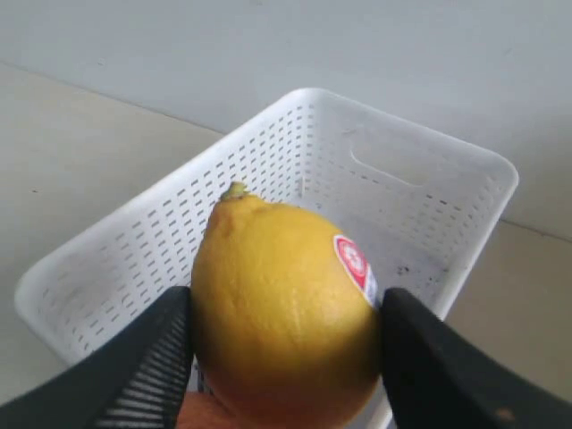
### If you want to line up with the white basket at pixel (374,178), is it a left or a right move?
Right.

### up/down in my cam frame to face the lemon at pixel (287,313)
Up.

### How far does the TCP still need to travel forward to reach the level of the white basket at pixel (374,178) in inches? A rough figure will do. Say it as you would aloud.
Seven inches.

